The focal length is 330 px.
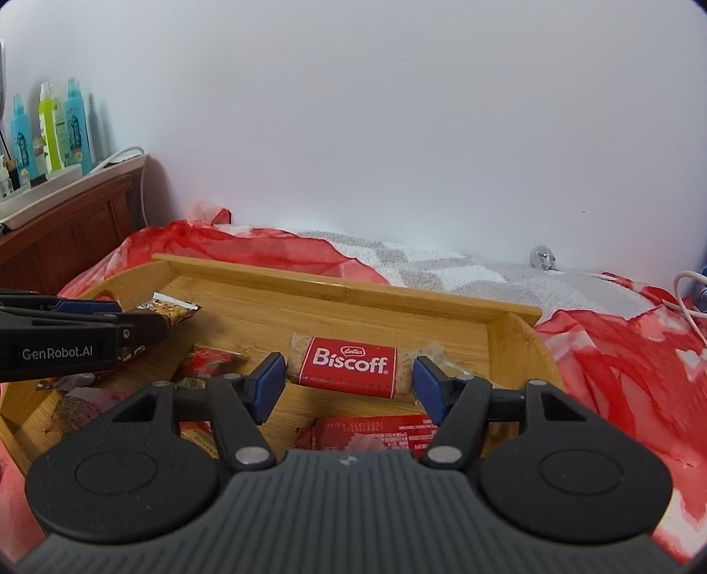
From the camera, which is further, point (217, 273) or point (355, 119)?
point (355, 119)

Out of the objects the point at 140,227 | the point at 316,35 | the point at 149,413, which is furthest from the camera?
the point at 140,227

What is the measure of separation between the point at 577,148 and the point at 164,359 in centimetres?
47.5

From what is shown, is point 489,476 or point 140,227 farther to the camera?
point 140,227

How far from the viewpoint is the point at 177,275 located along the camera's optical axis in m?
0.302

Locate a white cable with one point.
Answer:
(678, 293)

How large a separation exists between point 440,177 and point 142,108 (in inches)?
20.53

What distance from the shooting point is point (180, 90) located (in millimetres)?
412

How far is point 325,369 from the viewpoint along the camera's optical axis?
0.466ft

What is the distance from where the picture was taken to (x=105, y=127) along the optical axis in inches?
19.00

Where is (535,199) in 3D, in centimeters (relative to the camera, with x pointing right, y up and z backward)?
(23.2, 10.4, -35.9)

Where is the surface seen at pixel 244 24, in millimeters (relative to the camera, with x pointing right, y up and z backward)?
(-148, 359, -336)

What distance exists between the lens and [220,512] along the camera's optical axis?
0.130 ft

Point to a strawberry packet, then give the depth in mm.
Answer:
(207, 360), 187 mm

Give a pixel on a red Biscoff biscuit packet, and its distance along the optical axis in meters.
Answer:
(348, 366), 0.144 meters

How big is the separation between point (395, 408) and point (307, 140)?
36.2cm

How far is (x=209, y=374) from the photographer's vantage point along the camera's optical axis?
17.8 cm

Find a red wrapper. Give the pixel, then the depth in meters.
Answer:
(376,434), 0.140 meters

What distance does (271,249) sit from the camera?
37.3 centimetres

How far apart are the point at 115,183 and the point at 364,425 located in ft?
1.634

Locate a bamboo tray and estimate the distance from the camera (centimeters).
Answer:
(353, 287), 25.7 centimeters

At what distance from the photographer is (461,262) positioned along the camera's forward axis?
0.387 metres
